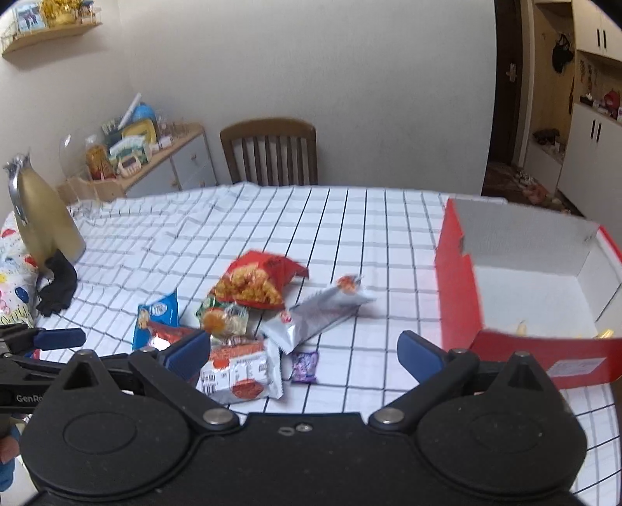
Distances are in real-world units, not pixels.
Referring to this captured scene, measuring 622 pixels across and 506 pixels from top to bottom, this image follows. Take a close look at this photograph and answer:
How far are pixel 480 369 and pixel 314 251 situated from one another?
374 millimetres

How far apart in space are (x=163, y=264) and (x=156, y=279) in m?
0.037

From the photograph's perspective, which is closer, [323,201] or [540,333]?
[540,333]

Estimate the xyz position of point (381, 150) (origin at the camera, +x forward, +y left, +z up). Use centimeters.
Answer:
(114.4, -32.8, 49.0)

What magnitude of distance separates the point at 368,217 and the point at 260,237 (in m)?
0.192

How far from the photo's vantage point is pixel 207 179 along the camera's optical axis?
1.233 metres

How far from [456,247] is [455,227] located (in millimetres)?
25

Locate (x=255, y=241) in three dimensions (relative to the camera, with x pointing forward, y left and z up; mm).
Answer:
(480, 83, 40)

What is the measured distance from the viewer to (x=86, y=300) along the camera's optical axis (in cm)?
40.7

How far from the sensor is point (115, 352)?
1.062 feet

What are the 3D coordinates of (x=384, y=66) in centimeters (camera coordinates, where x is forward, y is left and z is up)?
(90.5, -30.8, 77.2)

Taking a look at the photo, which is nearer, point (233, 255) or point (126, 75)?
point (233, 255)

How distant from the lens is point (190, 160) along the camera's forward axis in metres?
1.085

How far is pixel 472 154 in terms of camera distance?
106.8 cm

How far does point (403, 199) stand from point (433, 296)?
25.6 centimetres

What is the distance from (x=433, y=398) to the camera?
63mm

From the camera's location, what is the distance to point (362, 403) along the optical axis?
0.258 meters

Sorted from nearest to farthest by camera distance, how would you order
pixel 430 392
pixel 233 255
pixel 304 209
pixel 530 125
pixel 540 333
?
pixel 430 392
pixel 540 333
pixel 233 255
pixel 304 209
pixel 530 125

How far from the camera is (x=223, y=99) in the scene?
1.070 metres

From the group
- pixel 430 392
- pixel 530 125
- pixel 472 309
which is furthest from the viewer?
pixel 530 125

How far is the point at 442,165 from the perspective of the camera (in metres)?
1.135

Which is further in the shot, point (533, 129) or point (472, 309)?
point (533, 129)

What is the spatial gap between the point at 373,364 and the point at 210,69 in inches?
49.58
